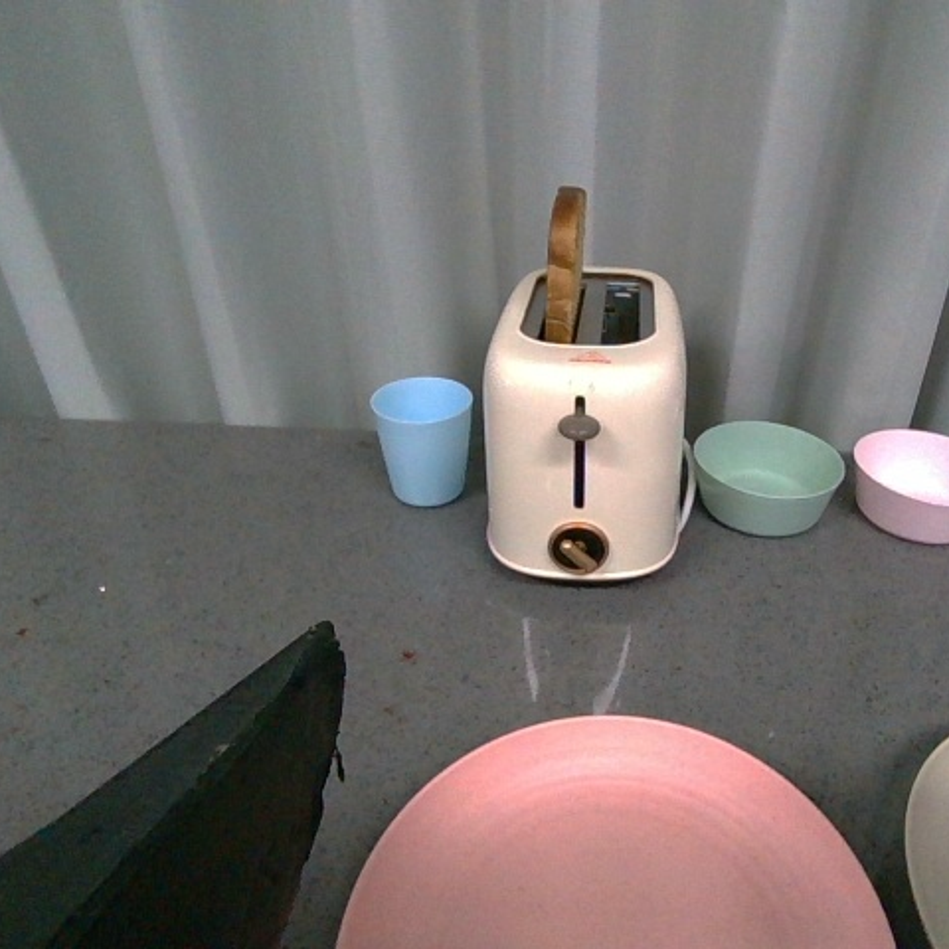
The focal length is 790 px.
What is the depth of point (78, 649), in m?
0.483
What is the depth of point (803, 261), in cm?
65.1
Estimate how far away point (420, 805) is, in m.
0.375
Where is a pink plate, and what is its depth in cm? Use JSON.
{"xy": [605, 831], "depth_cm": 39.2}
